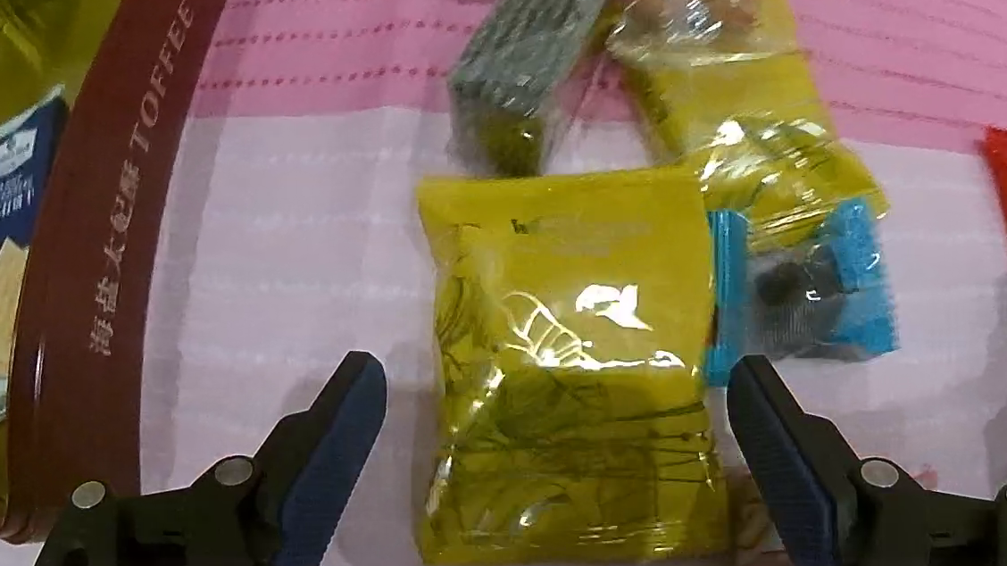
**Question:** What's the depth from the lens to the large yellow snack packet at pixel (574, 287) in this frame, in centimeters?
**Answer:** The camera is 11.5 centimeters from the large yellow snack packet at pixel (574, 287).

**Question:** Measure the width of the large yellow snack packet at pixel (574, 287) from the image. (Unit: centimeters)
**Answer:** Probably around 5.4 centimeters.

